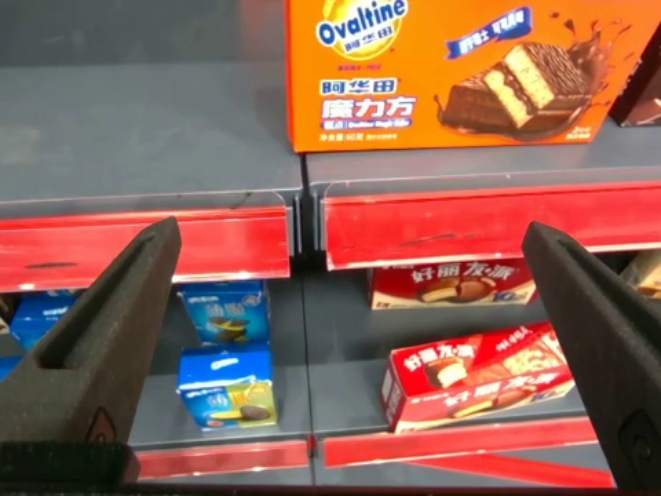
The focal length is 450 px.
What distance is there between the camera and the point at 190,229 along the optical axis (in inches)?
9.24

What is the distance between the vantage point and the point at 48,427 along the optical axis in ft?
0.21

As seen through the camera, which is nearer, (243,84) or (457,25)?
(457,25)

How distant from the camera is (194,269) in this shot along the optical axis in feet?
0.81

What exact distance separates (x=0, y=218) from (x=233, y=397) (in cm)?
32.0

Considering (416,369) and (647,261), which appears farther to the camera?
(647,261)

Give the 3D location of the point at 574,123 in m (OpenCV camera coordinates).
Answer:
(0.135, -0.069, 0.250)

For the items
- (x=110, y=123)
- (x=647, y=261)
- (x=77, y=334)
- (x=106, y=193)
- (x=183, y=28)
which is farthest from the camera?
(x=647, y=261)

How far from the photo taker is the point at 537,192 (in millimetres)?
243

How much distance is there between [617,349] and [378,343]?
56.6cm

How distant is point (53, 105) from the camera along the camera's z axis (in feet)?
0.93

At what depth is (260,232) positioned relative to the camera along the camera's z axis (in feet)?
0.79

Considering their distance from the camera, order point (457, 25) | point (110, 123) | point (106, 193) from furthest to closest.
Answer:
1. point (110, 123)
2. point (106, 193)
3. point (457, 25)

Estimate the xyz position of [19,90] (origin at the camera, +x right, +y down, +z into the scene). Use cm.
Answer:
(-20.9, -10.6, 29.6)

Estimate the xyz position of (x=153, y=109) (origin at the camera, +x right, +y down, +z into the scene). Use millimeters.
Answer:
(-113, -88, 282)

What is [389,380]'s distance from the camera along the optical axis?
0.53 metres

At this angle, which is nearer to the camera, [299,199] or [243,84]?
[299,199]

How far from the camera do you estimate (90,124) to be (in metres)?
0.27

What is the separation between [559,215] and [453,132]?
0.07 meters

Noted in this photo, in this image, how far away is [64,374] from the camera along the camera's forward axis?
0.07m

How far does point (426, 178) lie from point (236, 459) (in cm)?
48.3

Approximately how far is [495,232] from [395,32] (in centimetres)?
11.9

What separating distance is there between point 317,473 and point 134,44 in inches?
21.33
